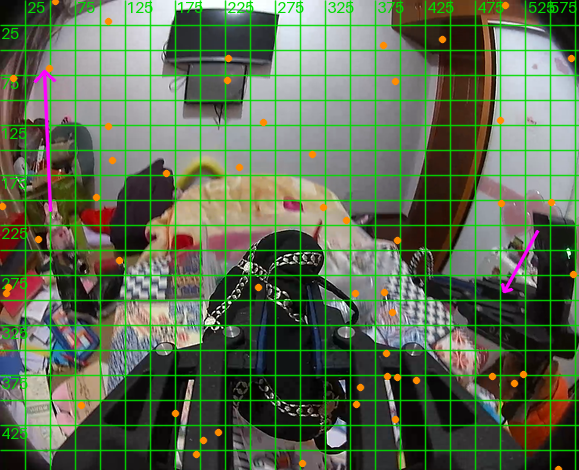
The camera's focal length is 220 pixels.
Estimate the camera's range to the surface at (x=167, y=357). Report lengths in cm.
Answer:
6.1 cm
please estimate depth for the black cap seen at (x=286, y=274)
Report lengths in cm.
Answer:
11.1 cm
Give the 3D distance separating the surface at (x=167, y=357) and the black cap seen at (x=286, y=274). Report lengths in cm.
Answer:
6.9 cm
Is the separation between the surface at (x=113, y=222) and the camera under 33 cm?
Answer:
No
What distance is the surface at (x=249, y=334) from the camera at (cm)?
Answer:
7.9 cm
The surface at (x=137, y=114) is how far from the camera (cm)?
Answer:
111.1 cm
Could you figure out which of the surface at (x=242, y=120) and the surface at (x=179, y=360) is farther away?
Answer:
The surface at (x=242, y=120)
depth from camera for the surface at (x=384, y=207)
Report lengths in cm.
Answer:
229.3 cm
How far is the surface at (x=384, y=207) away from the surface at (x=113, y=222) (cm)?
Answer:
238.9 cm
